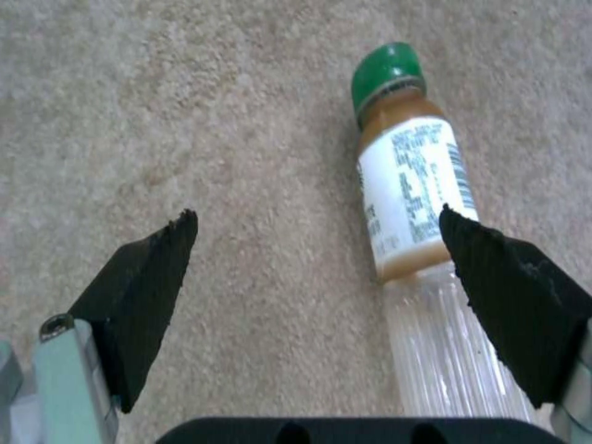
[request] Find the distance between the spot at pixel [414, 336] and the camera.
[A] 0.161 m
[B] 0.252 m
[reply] A
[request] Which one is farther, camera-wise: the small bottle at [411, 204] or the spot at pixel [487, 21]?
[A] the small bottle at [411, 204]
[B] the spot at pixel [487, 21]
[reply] B
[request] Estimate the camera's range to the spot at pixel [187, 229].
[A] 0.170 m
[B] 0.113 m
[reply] B
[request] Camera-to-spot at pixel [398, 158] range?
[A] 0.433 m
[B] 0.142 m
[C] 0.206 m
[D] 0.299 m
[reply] B
